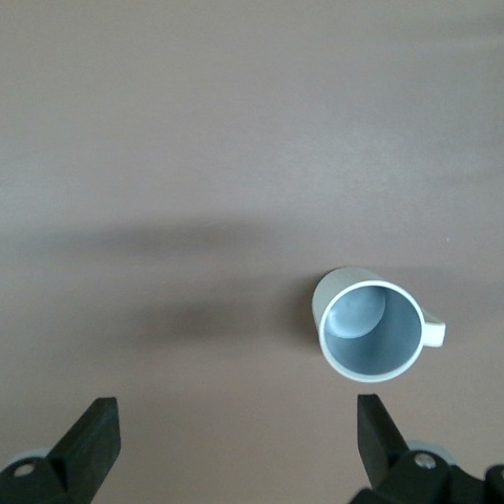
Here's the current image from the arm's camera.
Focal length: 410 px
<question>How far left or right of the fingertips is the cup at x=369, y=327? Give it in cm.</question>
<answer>For the cup at x=369, y=327: 11.4 cm right.</answer>
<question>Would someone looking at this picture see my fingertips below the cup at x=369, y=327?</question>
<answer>Yes.</answer>
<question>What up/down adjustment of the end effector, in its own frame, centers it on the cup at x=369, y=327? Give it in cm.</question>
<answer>Shift 3.9 cm down.</answer>
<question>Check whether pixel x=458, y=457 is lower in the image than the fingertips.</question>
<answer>Yes.</answer>
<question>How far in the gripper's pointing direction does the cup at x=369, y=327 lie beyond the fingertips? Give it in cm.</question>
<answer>The cup at x=369, y=327: 23.0 cm.</answer>
